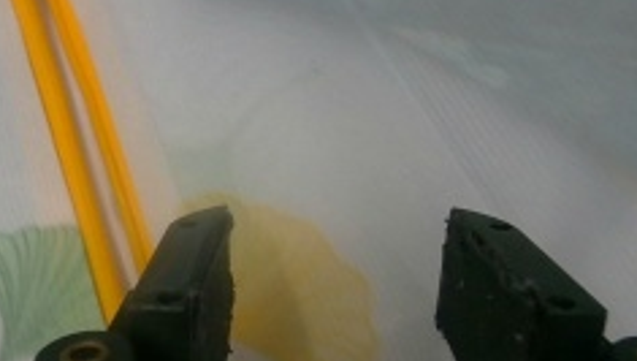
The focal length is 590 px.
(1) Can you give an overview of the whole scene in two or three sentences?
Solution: The view looks past a pair of dark gripper fingers at a whitish surface printed with faded yellow and green shapes. Two yellow-orange strands run along the left side, partly behind the left finger. The space between the fingers holds no object, only the printed surface.
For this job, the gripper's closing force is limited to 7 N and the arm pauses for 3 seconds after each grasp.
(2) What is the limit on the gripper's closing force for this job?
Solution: The closing force is limited to 7 N.
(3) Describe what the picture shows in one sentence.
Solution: Two black gripper fingers are held open over a pale patterned surface, with yellow-orange cord-like strands at the left.
(4) which is deeper the point near (77, 164) or the spot at (172, 359)
Solution: point near (77, 164)
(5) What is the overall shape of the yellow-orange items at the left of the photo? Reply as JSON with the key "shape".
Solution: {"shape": "long and thin"}
